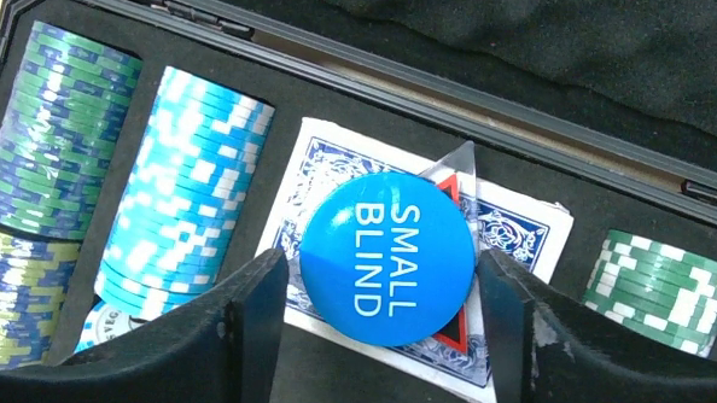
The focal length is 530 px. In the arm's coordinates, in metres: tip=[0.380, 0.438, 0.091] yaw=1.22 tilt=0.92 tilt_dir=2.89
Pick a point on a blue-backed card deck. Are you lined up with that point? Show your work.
Blue-backed card deck: pixel (507, 228)
Going straight down, the gripper lands at: (383, 258)
Offset right in the picture ≈ 0.036 m
Offset up in the picture ≈ 0.008 m
Picture right, in the arm's axes = (cos(yaw), sin(yaw)) = (cos(1.22), sin(1.22)) = (0.344, 0.939)
Picture up, in the arm's axes = (-sin(yaw), cos(yaw)) = (-0.939, 0.344)
Move = offset right × picture right + offset up × picture up = 0.036 × (0.344, 0.939) + 0.008 × (-0.939, 0.344) = (0.005, 0.037) m
Target = tip + move = (0.380, 0.438) + (0.005, 0.037) = (0.385, 0.475) m
Distance to move = √(0.005² + 0.037²) = 0.037 m
Lined up (within 0.02 m)? 0.037 ≥ 0.02, so no
